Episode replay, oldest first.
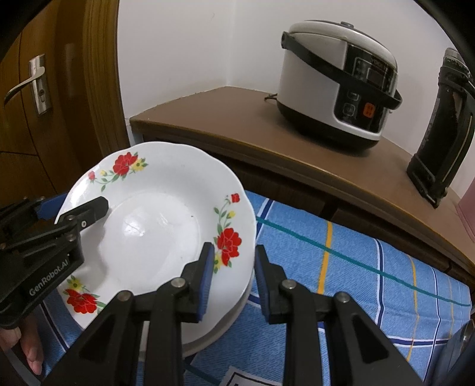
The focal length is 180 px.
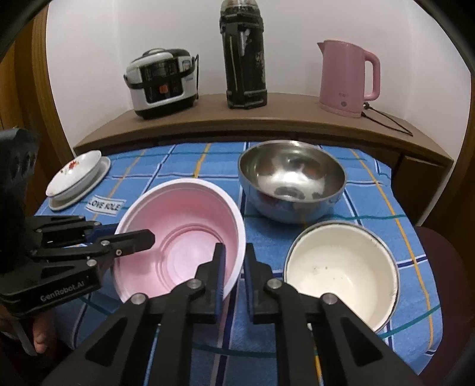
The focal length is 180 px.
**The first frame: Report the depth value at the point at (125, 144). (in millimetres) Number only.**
294

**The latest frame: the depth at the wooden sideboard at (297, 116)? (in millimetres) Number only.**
376

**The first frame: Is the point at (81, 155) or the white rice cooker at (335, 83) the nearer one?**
white rice cooker at (335, 83)

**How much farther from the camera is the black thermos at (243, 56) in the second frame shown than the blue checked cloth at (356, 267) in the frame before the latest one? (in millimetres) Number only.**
180

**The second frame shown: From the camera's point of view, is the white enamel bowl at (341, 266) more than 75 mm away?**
yep

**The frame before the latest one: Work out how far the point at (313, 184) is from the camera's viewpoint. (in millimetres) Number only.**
211

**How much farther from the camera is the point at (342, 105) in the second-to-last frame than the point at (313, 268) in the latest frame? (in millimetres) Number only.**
26

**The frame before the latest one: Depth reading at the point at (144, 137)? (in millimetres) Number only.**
308

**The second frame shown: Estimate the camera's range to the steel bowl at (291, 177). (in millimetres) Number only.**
238

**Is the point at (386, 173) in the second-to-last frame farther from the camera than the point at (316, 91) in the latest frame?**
nope

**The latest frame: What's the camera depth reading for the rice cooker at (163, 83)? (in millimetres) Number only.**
387

